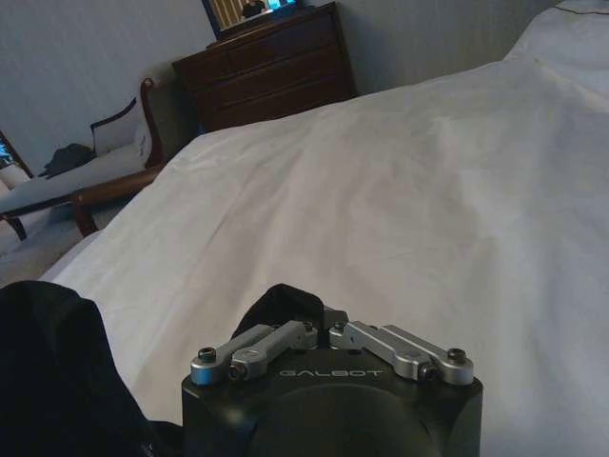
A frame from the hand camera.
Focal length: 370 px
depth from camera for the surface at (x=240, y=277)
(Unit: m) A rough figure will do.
0.49 m
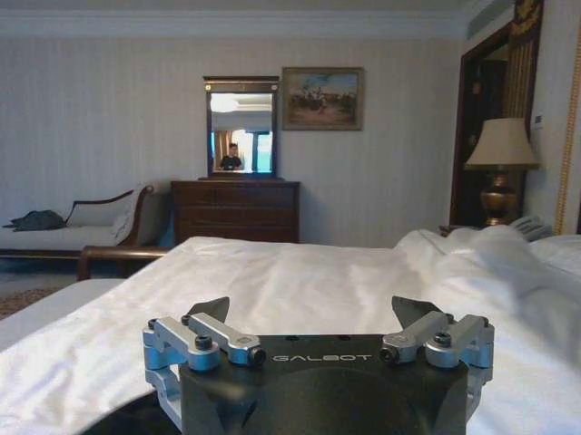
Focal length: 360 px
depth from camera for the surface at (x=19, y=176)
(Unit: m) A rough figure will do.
3.71 m
